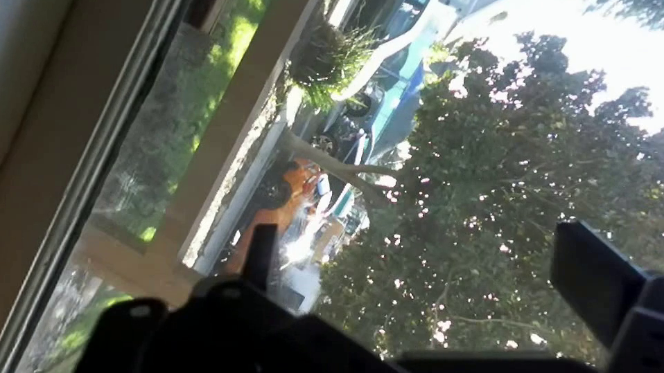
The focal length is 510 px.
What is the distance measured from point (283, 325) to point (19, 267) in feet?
1.064

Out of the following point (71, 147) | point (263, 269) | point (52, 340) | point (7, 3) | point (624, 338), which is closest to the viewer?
point (624, 338)

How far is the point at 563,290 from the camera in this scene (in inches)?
6.14

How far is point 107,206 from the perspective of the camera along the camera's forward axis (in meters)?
0.456

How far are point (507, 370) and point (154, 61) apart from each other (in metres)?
0.319

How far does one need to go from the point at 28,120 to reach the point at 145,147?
0.114 metres

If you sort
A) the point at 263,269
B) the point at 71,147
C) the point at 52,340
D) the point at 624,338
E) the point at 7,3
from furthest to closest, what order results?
the point at 52,340 > the point at 71,147 > the point at 7,3 > the point at 263,269 > the point at 624,338

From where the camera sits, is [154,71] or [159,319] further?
[154,71]

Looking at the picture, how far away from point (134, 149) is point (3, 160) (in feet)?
0.358

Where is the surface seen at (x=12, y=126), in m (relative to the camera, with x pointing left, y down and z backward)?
(0.211, -0.039, -0.331)

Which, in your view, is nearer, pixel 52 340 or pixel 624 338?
pixel 624 338

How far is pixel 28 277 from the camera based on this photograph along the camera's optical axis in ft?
1.138

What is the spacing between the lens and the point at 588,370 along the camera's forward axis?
95 mm

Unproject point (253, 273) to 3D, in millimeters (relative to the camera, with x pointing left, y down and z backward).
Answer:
(20, 22, -127)

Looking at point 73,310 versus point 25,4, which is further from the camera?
point 73,310

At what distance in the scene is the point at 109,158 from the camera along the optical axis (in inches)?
13.97

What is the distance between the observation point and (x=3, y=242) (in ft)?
1.134

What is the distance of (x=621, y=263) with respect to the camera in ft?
0.428

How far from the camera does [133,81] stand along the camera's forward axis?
1.115 feet

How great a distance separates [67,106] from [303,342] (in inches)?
12.09

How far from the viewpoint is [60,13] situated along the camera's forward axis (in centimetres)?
32.1

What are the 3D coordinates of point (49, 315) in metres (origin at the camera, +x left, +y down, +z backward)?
(0.232, 0.106, -0.417)
